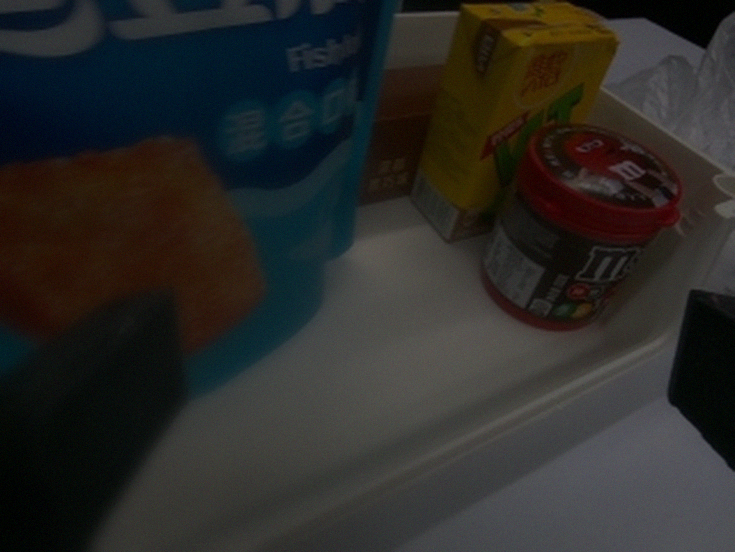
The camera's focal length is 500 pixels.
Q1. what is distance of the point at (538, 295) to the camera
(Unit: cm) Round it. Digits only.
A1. 22

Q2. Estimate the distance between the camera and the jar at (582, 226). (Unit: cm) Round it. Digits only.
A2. 19

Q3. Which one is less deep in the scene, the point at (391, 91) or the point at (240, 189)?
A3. point at (240, 189)

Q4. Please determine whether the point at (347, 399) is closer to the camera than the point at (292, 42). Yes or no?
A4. no

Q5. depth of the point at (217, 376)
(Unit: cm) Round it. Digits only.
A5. 19

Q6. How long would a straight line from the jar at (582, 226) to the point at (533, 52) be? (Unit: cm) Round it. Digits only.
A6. 7

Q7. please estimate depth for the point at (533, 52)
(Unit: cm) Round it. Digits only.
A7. 20

